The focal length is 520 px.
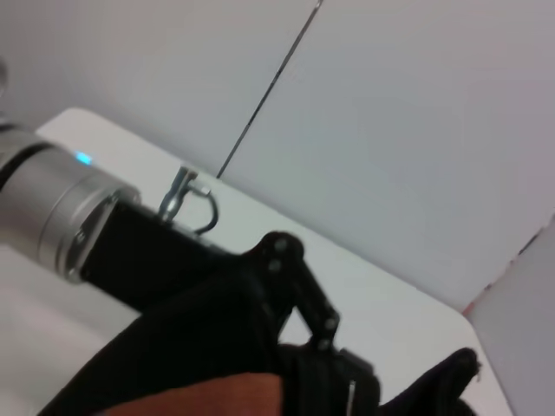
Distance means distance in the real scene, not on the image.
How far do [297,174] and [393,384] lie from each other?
268 millimetres

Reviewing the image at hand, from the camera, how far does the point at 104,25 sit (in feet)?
1.891

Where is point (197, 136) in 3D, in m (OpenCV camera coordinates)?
(-0.102, -0.087, 0.622)

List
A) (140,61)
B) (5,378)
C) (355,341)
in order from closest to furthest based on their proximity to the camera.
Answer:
(5,378), (355,341), (140,61)

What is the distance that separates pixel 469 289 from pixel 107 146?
487 millimetres

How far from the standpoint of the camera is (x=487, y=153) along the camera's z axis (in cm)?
61.8

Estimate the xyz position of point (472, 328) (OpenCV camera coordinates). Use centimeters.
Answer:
(24.5, 15.4, 68.8)

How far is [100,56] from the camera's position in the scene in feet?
1.937

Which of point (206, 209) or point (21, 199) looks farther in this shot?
point (206, 209)

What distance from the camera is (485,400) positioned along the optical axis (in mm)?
555

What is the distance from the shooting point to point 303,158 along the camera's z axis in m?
0.629

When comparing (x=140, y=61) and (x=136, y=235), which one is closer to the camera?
(x=136, y=235)

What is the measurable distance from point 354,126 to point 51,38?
13.85 inches

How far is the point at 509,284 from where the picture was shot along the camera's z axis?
2.169 ft

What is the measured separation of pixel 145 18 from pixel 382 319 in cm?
41.6

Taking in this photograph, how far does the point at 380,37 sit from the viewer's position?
1.862 feet

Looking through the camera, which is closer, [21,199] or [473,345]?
[21,199]

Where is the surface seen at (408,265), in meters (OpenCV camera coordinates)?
(0.163, 0.073, 0.688)

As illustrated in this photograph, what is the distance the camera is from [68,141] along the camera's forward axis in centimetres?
52.2

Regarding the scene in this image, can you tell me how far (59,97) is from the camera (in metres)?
0.613

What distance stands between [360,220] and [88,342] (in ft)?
1.311

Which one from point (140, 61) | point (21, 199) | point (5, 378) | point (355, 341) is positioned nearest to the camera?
point (21, 199)

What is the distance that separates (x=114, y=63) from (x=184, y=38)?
0.086 metres
